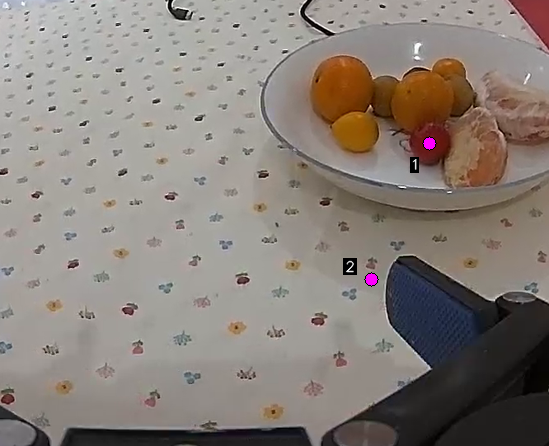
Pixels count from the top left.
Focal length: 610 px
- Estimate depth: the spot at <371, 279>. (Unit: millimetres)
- Depth: 303 mm.
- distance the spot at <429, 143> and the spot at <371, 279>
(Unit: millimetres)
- 99 mm or so.
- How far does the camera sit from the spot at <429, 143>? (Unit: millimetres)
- Its depth is about 353 mm.
